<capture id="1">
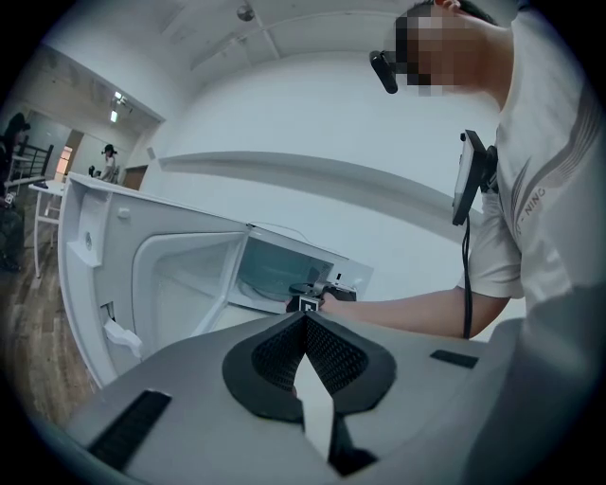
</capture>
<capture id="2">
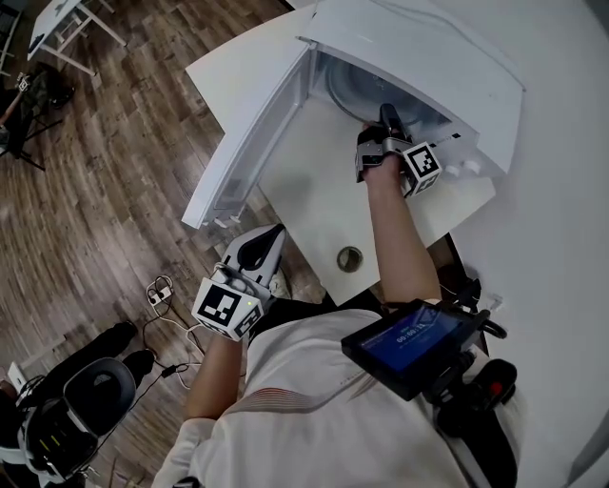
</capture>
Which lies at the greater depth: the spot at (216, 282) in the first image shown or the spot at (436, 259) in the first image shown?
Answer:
The spot at (436, 259) in the first image shown.
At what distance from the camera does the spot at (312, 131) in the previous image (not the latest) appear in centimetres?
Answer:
74 cm.
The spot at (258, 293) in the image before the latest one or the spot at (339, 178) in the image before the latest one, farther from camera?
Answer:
The spot at (339, 178) in the image before the latest one.
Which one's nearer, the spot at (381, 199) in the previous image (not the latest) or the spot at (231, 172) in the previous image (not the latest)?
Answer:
The spot at (381, 199) in the previous image (not the latest).
